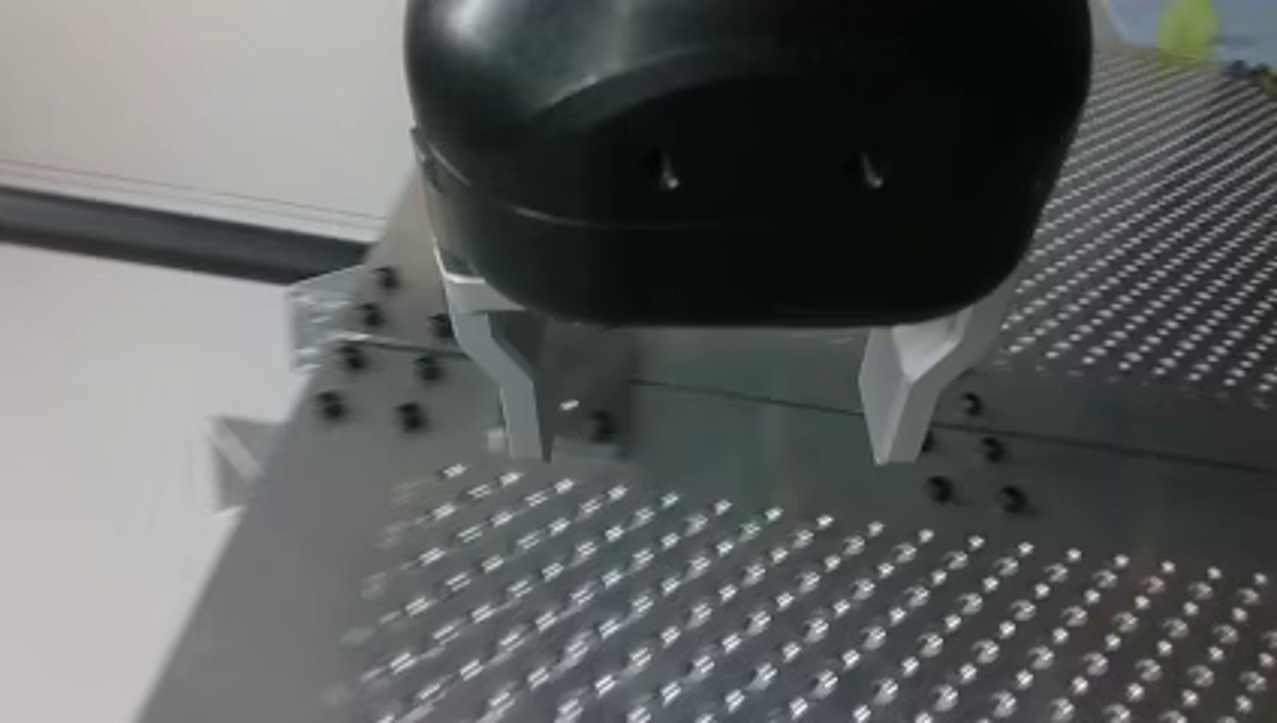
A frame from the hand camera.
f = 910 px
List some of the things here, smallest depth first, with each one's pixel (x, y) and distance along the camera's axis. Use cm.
1. black screw: [329, 405], 34.7 cm
2. black screw: [411, 417], 35.0 cm
3. black screw: [600, 426], 35.6 cm
4. black screw: [938, 489], 36.6 cm
5. black screw: [1013, 501], 37.0 cm
6. black screw: [371, 314], 39.3 cm

